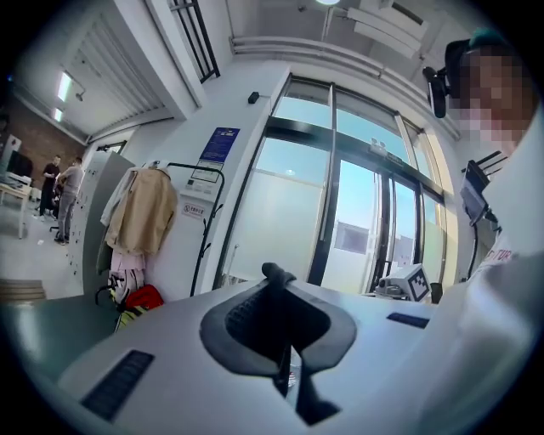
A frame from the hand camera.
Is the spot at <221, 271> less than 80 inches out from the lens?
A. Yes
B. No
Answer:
A.
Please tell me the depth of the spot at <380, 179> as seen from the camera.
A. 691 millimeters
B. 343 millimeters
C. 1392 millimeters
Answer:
C.
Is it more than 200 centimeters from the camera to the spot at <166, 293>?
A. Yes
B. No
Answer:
B.
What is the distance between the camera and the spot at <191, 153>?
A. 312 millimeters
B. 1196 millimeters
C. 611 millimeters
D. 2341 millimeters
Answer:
B.
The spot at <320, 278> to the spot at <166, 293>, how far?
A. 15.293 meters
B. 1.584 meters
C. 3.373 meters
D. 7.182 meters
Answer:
B.
